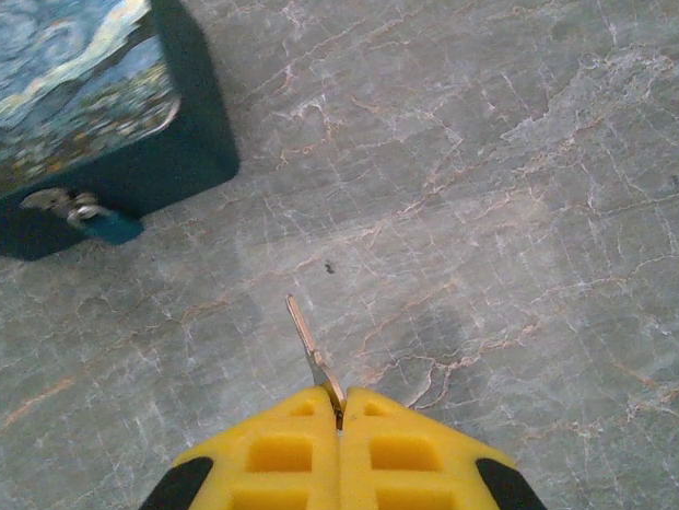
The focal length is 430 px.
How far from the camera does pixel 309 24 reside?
27.5cm

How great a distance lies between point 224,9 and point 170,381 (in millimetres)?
248

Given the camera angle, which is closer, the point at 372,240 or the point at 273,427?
the point at 273,427

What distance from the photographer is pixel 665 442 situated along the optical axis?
0.646 ft

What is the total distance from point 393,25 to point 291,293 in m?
0.18

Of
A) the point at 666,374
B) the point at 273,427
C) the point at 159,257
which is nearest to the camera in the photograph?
the point at 273,427

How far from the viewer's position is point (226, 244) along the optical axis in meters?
0.26

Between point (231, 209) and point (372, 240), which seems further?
point (231, 209)

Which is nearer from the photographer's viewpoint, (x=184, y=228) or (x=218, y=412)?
(x=218, y=412)

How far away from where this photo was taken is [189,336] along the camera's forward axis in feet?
0.84

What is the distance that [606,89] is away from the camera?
23.0 cm

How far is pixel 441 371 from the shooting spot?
22.3 cm

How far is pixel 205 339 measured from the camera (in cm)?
25.3

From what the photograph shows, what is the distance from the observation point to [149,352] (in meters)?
0.26

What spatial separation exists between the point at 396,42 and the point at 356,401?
240 millimetres

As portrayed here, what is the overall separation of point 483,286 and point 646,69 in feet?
0.49

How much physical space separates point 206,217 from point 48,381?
0.14m

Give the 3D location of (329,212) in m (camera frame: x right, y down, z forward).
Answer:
(-0.006, -0.025, 0.250)

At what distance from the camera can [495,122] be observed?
24.0cm

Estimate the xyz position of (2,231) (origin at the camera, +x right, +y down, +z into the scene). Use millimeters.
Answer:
(-185, -13, 234)

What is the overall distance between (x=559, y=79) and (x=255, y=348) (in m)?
0.23

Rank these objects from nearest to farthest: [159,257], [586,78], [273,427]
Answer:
[273,427]
[586,78]
[159,257]

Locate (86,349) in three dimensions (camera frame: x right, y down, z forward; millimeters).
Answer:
(-158, 59, 268)
